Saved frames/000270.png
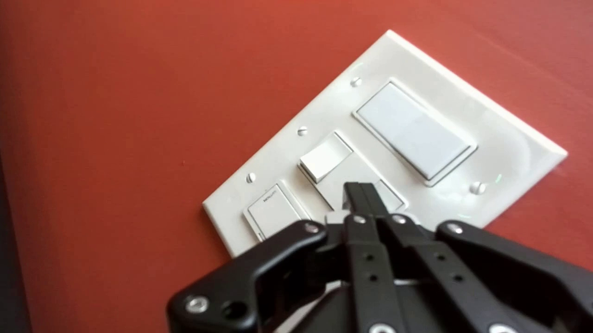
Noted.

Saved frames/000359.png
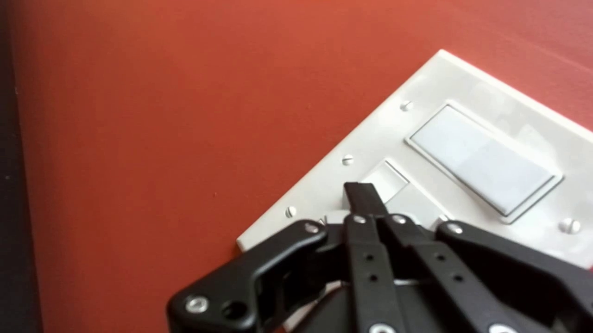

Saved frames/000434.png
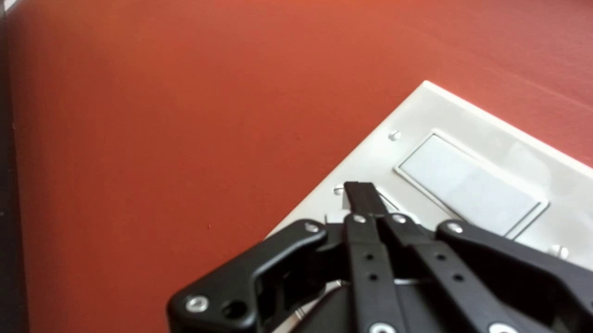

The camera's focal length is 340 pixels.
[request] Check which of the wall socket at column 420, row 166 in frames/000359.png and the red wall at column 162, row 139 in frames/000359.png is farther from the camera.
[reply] The red wall.
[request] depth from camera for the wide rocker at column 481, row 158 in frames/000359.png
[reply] 0.163 m.
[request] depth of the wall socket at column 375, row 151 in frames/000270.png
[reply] 0.191 m.
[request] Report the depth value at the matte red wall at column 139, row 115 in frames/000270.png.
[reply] 0.283 m.
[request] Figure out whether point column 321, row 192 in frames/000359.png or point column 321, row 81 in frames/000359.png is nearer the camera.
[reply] Point column 321, row 192 in frames/000359.png.
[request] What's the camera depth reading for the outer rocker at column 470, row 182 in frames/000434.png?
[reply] 0.166 m.
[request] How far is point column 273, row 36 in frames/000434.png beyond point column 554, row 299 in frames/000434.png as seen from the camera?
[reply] 0.196 m.
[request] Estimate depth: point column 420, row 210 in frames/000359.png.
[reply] 0.166 m.
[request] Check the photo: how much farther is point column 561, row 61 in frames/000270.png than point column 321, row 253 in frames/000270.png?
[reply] 0.057 m.
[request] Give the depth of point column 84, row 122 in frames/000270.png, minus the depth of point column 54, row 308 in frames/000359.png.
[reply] 0.057 m.
